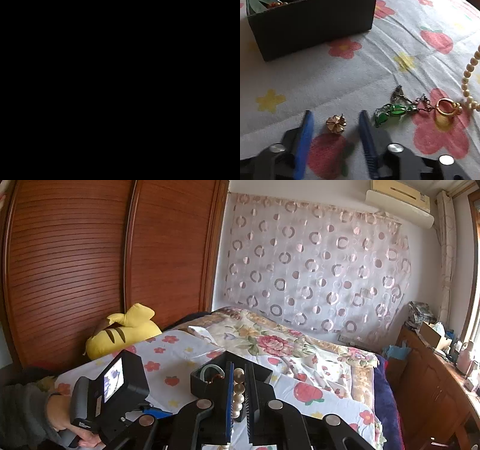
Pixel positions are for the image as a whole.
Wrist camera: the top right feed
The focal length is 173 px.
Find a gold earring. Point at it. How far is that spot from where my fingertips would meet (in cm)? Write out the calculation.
Where the fingertips would meet: pixel (336, 117), depth ≈ 13.1 cm
Gold earring: pixel (336, 124), depth ≈ 12.0 cm
Ahead = object depth - fingertip depth = 12.0 - 13.1 = -1.1 cm
Right of the fingertips ≈ 0.0 cm
Down from the fingertips ≈ 0.3 cm
Total distance = √(ahead² + right² + down²) = √((-1.1)² + 0.0² + 0.3²) = 1.1 cm
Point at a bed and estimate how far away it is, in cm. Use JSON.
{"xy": [309, 78], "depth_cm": 15.3}
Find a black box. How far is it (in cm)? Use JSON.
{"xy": [309, 5], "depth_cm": 13.9}
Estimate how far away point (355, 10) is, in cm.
16.5
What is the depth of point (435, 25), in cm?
21.1
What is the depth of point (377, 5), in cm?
23.8
